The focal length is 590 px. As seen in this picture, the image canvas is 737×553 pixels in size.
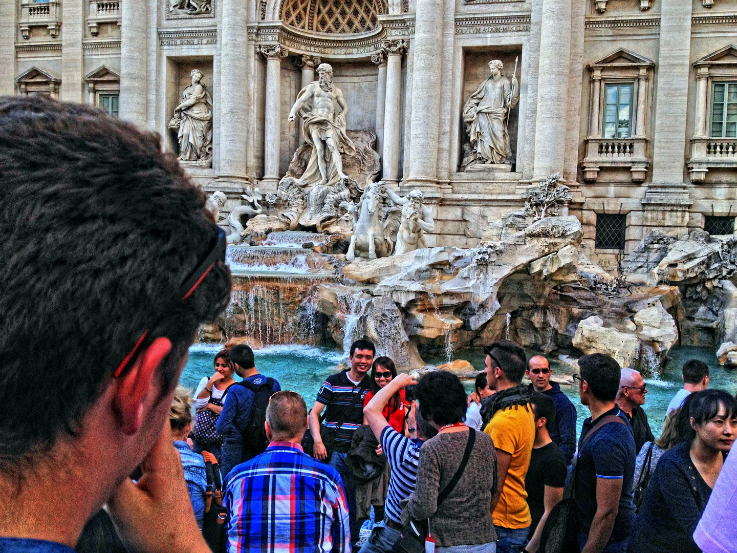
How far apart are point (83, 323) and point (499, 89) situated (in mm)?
16105

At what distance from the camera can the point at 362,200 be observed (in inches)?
504

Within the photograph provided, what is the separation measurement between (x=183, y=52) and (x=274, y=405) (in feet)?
56.9

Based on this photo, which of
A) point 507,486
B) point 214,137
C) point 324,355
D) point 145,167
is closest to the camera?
point 145,167

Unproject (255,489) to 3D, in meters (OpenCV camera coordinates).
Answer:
(-0.42, 0.79, 2.18)

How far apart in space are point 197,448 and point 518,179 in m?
13.1

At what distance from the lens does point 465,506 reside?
7.99ft

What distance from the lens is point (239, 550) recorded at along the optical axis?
2.16 meters

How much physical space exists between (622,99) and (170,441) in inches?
655

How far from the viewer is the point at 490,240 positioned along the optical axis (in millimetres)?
13102

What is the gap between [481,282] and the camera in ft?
33.6

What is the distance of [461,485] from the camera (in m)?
2.42

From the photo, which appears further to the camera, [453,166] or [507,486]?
[453,166]

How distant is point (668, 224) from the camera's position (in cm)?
1470

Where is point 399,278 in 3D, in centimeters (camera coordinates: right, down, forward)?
(54, 4, 1019)

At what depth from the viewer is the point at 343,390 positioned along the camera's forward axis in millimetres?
3814

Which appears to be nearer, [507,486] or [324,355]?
[507,486]

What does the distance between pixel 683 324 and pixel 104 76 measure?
17.3 m

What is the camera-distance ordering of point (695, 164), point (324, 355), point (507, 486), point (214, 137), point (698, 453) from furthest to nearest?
point (214, 137) > point (695, 164) > point (324, 355) > point (507, 486) > point (698, 453)

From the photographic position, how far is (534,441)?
297 cm

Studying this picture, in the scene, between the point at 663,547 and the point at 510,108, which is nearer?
the point at 663,547

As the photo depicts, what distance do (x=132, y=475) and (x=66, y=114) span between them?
0.81 m

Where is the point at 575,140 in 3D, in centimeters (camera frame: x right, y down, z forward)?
(536, -354, 1534)
